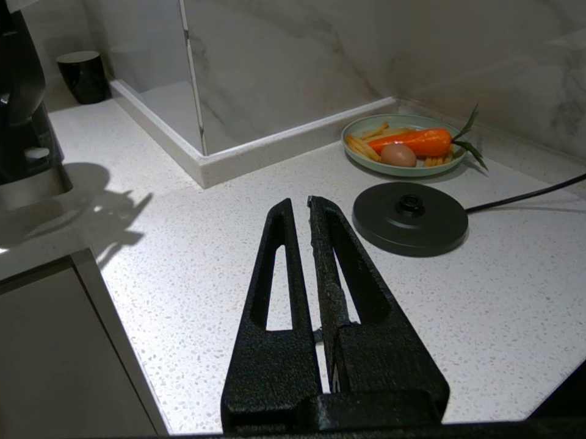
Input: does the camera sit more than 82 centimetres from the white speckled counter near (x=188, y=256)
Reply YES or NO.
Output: NO.
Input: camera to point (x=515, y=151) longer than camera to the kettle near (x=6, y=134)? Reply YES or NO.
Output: YES.
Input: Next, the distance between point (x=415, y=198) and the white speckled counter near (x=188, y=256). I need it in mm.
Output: The distance is about 290 millimetres.
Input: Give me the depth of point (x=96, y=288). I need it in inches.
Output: I'd say 23.5 inches.
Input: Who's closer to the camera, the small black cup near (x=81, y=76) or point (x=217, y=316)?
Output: Point (x=217, y=316) is nearer the lens.
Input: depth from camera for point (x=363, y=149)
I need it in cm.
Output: Depth: 63.4 centimetres.
